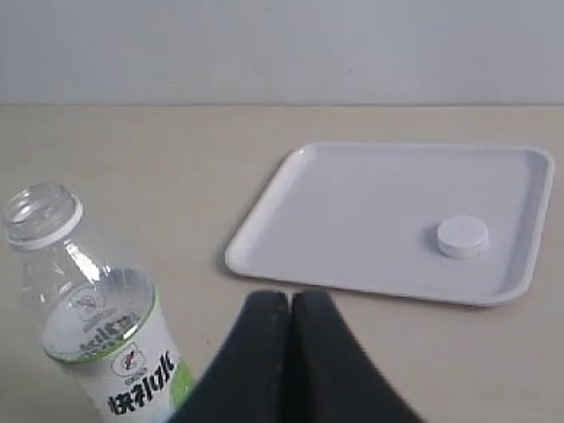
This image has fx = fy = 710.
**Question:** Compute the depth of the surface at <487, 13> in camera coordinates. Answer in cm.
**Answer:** 67.1cm

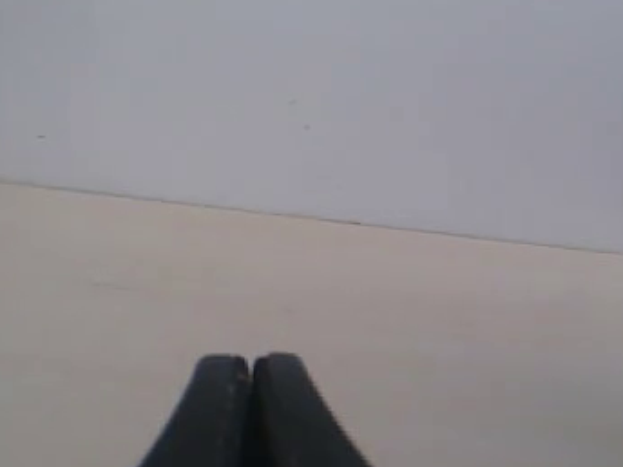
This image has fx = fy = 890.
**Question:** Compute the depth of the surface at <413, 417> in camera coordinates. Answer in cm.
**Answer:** 54.2cm

